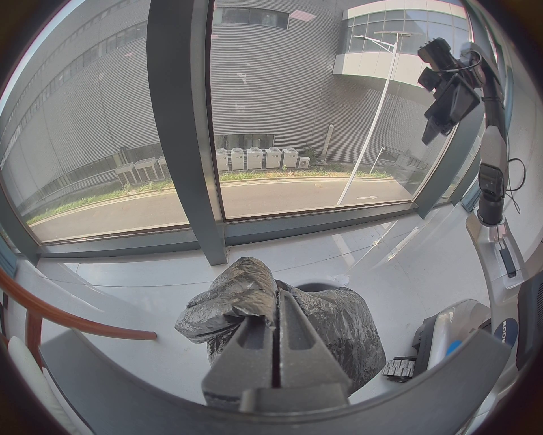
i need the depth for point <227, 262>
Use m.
Approximately 0.498 m.
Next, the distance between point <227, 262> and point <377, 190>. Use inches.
Approximately 32.5 in.
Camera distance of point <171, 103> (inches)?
Approximately 5.8 in.
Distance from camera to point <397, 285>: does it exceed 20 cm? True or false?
True.
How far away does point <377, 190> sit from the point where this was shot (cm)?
Approximately 69.6 cm.
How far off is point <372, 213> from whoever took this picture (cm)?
Approximately 70.6 cm.
